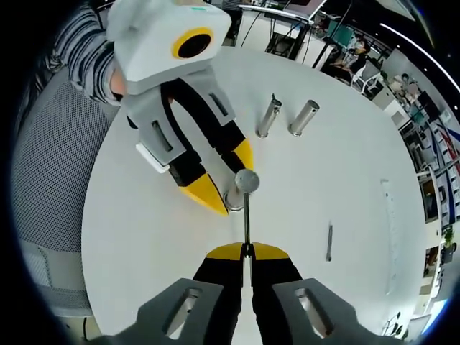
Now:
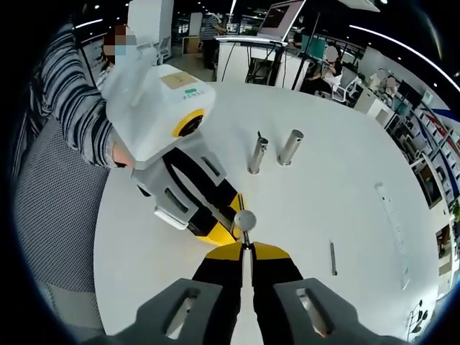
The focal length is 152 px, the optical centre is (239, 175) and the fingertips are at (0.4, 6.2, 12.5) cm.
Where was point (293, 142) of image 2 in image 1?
[308, 112]
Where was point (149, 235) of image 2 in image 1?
[141, 188]
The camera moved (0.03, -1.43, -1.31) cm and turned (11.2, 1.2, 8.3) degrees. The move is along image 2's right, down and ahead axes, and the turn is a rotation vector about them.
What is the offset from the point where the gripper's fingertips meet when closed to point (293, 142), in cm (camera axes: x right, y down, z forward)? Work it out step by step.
Match in image 1: (308, 112)
Lens distortion: too large to triangulate
Estimated depth: about 21.5 cm
Right of the camera: about 8.1 cm
Down from the camera: about -5.1 cm
From the fingertips = (right, down, depth) - fingertips = (8.1, -5.1, 21.5) - (0.4, 6.2, 12.5) = (7.7, -11.3, 9.0) cm
Would closing now pinch that exact spot? no
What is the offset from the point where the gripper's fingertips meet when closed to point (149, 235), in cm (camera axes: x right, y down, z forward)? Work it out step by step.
Match in image 1: (141, 188)
Lens distortion: too large to triangulate
Estimated depth: about 15.8 cm
Right of the camera: about -11.5 cm
Down from the camera: about 7.6 cm
From the fingertips = (right, down, depth) - fingertips = (-11.5, 7.6, 15.8) - (0.4, 6.2, 12.5) = (-11.9, 1.4, 3.3) cm
Would closing now pinch that exact spot? no
